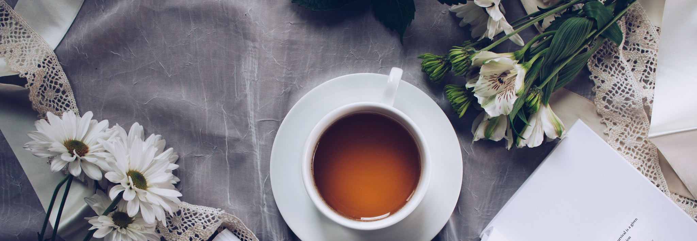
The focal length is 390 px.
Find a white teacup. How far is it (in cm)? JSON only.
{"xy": [380, 110], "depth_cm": 27.1}
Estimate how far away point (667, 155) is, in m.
0.314
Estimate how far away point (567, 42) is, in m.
0.279
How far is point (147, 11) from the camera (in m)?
0.335
